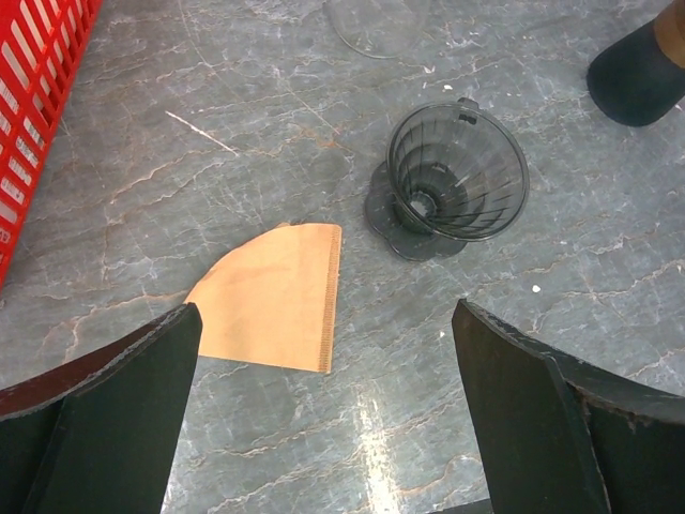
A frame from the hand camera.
(1) Tell me the distance from the camera to the surface at (133, 246).
Solution: 0.337 metres.
(2) The surface at (97, 333) and the surface at (593, 54): which of them is farther from the lens?
Solution: The surface at (593, 54).
(3) From this vantage point, how far off is the surface at (446, 324)?
Solution: 0.373 metres.
(4) Report the depth value at the surface at (153, 290).
Solution: 0.332 metres.
